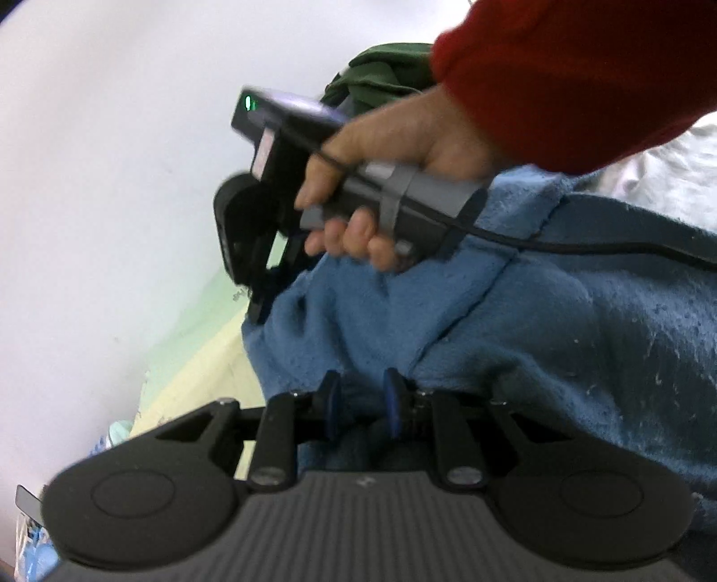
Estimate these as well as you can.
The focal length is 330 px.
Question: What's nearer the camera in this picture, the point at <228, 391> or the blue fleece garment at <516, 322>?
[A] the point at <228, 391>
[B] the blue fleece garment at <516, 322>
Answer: B

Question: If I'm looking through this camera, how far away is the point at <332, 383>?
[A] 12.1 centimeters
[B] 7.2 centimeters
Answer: A

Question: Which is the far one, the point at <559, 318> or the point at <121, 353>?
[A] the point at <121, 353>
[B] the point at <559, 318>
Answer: A

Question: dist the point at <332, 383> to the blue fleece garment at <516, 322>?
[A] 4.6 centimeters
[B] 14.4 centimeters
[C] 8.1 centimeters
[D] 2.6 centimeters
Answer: C

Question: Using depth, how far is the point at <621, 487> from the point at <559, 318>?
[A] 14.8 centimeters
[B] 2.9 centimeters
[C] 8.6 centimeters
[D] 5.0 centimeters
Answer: C

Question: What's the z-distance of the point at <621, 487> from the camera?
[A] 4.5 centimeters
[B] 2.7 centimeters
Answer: A

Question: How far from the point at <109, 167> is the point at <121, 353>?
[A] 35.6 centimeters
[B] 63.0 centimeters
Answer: A

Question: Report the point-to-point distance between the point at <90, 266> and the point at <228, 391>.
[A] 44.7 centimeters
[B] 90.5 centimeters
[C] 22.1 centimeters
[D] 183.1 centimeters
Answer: A

